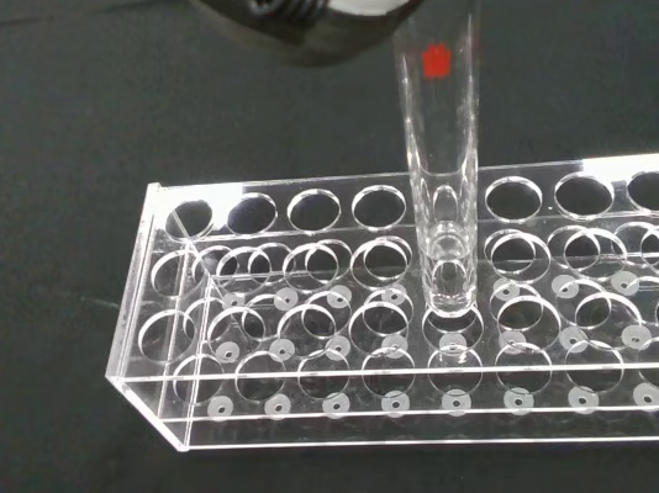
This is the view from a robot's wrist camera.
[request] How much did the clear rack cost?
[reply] I can't tell what the rack cost from a photo.
[request] The rack at (436, 332) further away than point (82, 205)? Format: JSON
[reply] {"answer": false}
[request] Depth reading at point (163, 171)? Give it in cm. Format: JSON
[reply] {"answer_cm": 39.2}
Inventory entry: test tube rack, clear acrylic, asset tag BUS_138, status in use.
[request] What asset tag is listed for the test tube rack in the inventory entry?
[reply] The asset tag listed for the rack is BUS_138.
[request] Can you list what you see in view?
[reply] I see a clear rack with round holes, a clear glass tube with a red mark, and part of a dark, shiny object at the top edge.
[request] Depth of point (31, 226) from the viewer? Give it in cm. Format: JSON
[reply] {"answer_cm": 38.5}
[request] Estimate depth: point (51, 89). Give it in cm. Format: JSON
[reply] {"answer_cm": 44.0}
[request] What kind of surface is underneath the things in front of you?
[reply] A plain black surface
